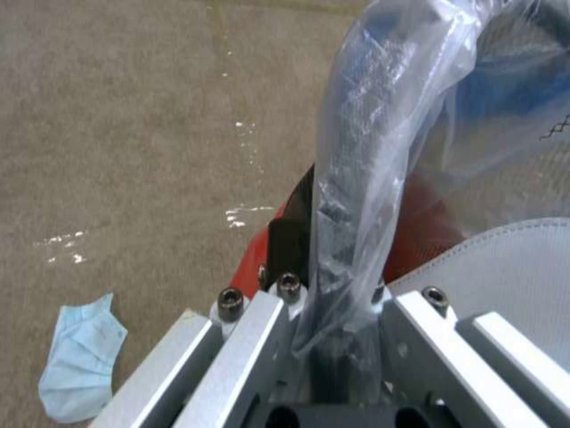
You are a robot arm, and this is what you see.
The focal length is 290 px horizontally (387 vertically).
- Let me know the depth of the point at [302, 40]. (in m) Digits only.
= 0.90
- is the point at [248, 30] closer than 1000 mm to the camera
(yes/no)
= yes
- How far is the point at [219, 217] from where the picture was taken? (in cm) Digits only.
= 54
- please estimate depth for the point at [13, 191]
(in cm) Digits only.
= 48
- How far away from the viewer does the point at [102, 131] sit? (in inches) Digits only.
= 23
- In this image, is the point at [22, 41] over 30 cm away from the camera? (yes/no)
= yes
